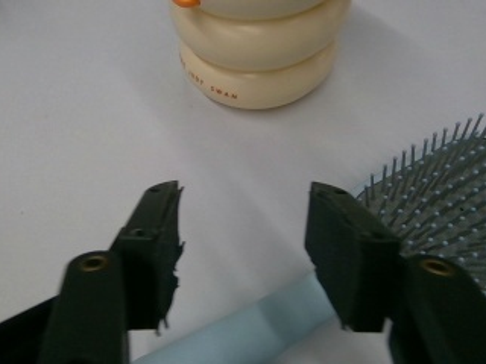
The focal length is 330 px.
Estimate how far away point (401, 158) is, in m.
0.190
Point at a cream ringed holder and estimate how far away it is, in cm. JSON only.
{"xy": [258, 53], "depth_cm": 17.0}
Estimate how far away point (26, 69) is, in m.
0.258
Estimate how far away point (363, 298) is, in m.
0.073
